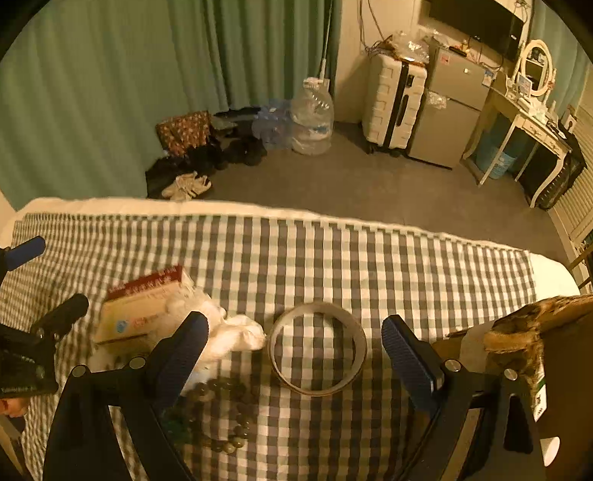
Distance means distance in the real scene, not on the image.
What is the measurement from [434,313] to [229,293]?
0.214m

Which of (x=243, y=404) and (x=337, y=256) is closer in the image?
(x=243, y=404)

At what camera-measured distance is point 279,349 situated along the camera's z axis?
195 mm

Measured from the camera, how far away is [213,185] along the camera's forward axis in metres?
1.106

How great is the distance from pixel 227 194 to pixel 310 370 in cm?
101.9

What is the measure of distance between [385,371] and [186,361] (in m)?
0.182

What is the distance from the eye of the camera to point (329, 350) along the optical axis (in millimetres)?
195

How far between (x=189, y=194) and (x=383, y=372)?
3.671 ft

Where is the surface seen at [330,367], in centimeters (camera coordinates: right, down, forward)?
(3.1, 11.6, 18.8)

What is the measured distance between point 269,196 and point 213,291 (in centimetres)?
90.3

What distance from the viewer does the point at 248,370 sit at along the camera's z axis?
0.614 ft

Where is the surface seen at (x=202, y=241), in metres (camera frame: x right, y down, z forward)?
(-0.105, 0.001, 0.245)

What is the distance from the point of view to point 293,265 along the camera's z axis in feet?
0.765

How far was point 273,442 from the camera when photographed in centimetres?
14.9

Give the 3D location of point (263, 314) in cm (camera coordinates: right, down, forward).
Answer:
(-3.1, 7.0, 21.1)

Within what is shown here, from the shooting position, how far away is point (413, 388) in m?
0.069

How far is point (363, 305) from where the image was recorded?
212 mm

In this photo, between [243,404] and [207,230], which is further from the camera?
[207,230]

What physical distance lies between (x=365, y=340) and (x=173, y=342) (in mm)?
159

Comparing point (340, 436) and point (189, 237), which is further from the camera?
point (189, 237)

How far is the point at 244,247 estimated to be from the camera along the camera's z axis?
24.5cm
